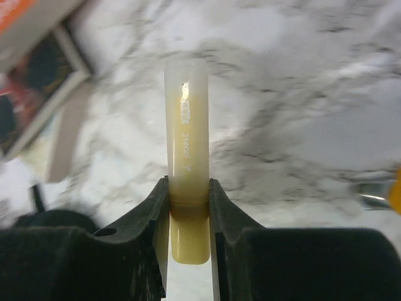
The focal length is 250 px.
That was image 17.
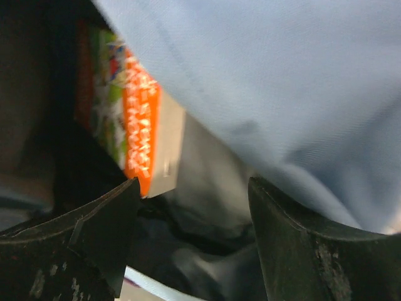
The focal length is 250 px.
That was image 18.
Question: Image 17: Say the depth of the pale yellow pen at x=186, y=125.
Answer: The pale yellow pen at x=186, y=125 sits 0.127 m from the camera.

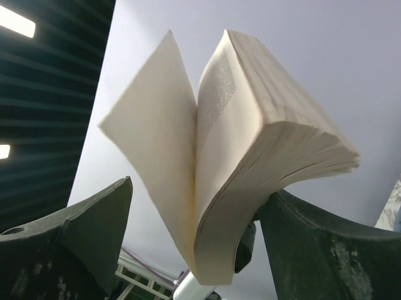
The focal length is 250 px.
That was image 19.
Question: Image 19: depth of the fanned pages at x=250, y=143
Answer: The distance from the camera to the fanned pages at x=250, y=143 is 0.089 m.

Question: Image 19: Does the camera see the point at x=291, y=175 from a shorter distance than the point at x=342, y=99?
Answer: Yes.

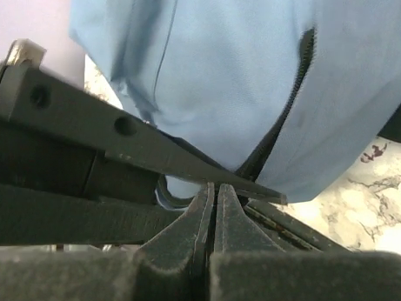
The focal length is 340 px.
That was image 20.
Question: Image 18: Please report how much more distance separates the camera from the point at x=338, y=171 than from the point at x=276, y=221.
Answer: Measured from the camera, the point at x=338, y=171 sits behind the point at x=276, y=221 by 0.021 m.

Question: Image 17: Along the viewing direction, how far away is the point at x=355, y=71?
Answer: From the lens, the point at x=355, y=71 is about 0.149 m away.

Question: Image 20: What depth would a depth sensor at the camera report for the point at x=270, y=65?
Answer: Looking through the camera, the point at x=270, y=65 is about 0.221 m away.

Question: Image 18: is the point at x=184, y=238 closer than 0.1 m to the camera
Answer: No.

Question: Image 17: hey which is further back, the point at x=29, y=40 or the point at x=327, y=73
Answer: Out of the point at x=29, y=40 and the point at x=327, y=73, the one further from the camera is the point at x=29, y=40.

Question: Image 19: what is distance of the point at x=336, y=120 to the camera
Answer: The depth at the point at x=336, y=120 is 0.661 m.

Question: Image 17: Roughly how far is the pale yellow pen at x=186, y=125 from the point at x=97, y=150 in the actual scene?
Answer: The 3D distance between the pale yellow pen at x=186, y=125 and the point at x=97, y=150 comes to 0.171 m.

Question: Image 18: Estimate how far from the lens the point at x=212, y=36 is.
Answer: From where the picture was taken, the point at x=212, y=36 is about 0.097 m away.

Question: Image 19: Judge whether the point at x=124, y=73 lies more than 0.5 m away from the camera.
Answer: Yes.

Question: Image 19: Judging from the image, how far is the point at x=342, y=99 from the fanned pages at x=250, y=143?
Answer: The vector from the point at x=342, y=99 to the fanned pages at x=250, y=143 has a length of 0.681 m.

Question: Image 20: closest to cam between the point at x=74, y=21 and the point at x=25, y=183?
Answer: Of the two, the point at x=74, y=21 and the point at x=25, y=183, the one nearest the camera is the point at x=25, y=183.

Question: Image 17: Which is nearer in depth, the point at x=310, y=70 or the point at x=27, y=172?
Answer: Of the point at x=310, y=70 and the point at x=27, y=172, the camera is closer to the point at x=310, y=70.

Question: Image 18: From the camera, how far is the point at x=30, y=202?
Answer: From the lens, the point at x=30, y=202 is about 0.169 m away.

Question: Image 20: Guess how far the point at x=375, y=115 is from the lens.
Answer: The point at x=375, y=115 sits 0.199 m from the camera.

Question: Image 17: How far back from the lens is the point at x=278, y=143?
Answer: The point at x=278, y=143 sits 0.178 m from the camera.

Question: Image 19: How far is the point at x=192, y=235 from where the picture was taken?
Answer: The distance between the lens and the point at x=192, y=235 is 0.136 m.

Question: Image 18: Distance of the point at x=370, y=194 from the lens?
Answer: From where the picture was taken, the point at x=370, y=194 is about 0.120 m away.

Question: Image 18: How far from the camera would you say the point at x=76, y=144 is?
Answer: The point at x=76, y=144 is at a depth of 0.229 m.

